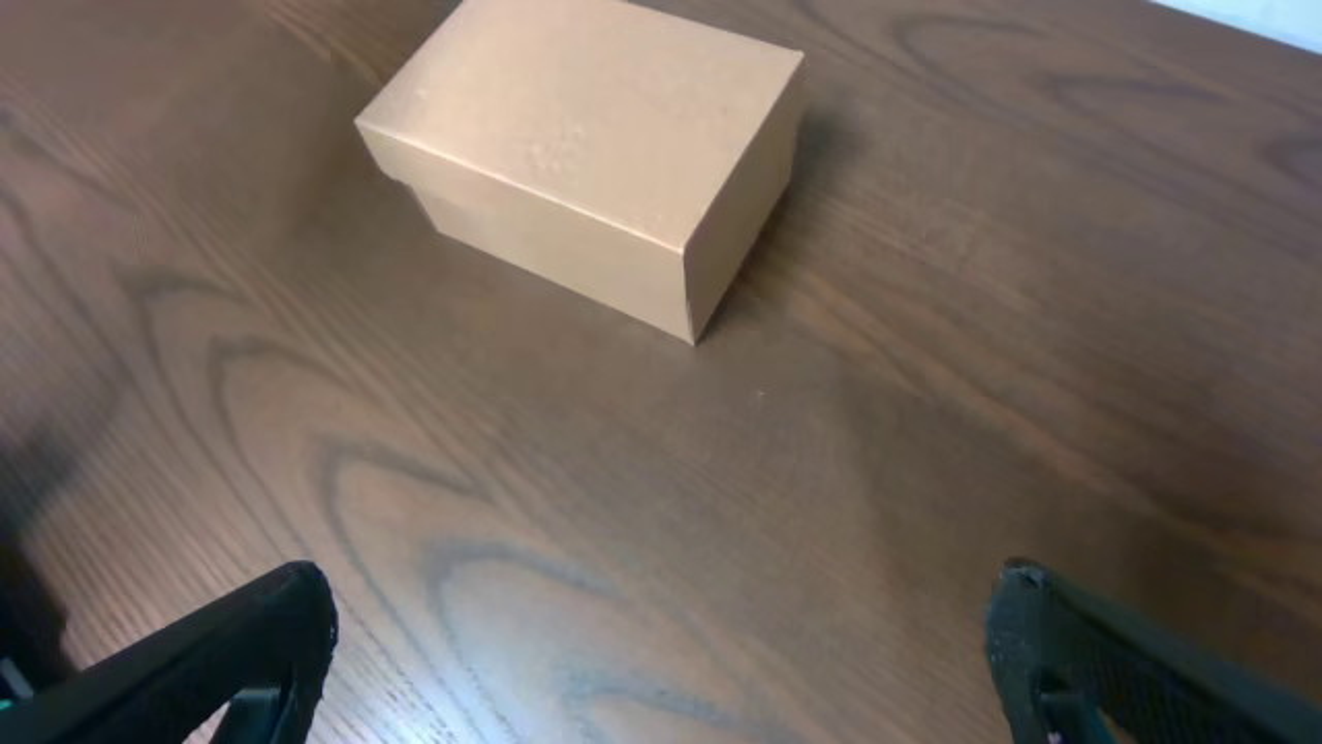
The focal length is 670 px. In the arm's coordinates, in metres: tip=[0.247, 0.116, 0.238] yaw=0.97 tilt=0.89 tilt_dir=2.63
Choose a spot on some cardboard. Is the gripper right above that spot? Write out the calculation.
Cardboard: at (581, 125)
Going straight down, the gripper lands at: (714, 673)
Offset right in the image ≈ -0.054 m
Offset up in the image ≈ 0.242 m
Image right, in the arm's axes = (cos(yaw), sin(yaw)) = (cos(0.97), sin(0.97)) = (0.565, 0.825)
Image up, in the arm's axes = (-sin(yaw), cos(yaw)) = (-0.825, 0.565)
Move = offset right * image right + offset up * image up = -0.054 * (0.565, 0.825) + 0.242 * (-0.825, 0.565) = (-0.230, 0.092) m
Target = tip + move = (0.247, 0.116) + (-0.230, 0.092) = (0.017, 0.208) m
Distance to move = sqrt((-0.230)^2 + 0.092^2) = 0.248 m
Lined up (within 0.02 m)? 0.248 >= 0.02, so no
